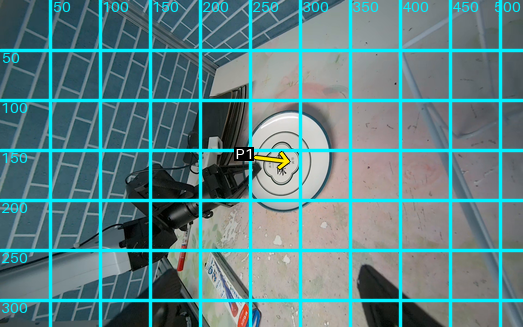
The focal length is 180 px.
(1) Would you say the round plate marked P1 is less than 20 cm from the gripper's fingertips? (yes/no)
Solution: No.
